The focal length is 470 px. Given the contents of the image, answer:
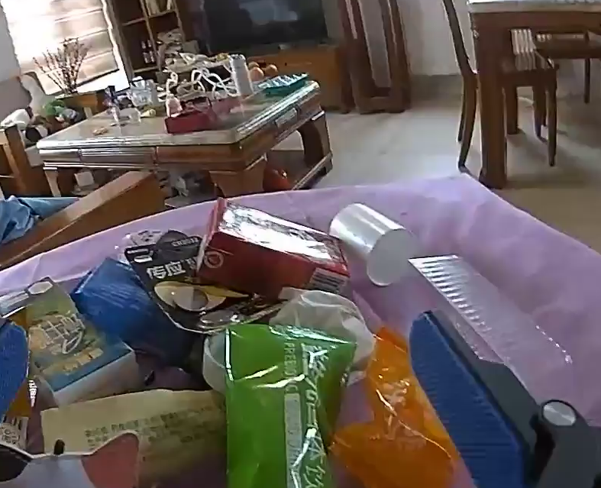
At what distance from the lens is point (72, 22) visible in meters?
3.330

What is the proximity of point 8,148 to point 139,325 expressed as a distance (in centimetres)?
279.2

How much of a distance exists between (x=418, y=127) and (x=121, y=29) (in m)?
2.843

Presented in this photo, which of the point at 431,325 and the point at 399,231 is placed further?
the point at 399,231

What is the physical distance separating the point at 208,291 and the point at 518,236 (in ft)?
0.721

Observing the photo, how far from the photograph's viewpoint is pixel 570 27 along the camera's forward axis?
1.420 meters

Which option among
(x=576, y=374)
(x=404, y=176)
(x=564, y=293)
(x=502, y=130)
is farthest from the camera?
(x=404, y=176)

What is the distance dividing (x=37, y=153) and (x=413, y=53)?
2.644 meters

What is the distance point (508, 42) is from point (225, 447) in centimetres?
248.8

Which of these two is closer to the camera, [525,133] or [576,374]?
[576,374]

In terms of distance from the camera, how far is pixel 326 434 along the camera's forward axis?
7.14 inches

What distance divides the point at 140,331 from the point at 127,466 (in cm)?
11.8

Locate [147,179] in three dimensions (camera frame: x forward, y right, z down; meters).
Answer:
(1.109, -0.375, -0.158)

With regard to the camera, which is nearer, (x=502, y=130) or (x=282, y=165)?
(x=502, y=130)

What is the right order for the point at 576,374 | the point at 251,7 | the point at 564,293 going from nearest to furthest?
the point at 576,374
the point at 564,293
the point at 251,7

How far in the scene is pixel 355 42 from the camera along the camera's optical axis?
3.055 metres

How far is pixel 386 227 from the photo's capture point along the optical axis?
0.296 m

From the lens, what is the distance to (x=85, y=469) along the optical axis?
12.8 cm

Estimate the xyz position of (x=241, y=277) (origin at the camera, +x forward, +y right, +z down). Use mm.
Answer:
(270, -34, 19)

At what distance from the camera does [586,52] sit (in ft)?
7.124

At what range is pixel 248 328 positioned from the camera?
219 mm

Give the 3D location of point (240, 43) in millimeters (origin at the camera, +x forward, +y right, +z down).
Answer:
(3520, -453, -1607)

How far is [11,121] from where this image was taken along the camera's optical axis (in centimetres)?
260.8
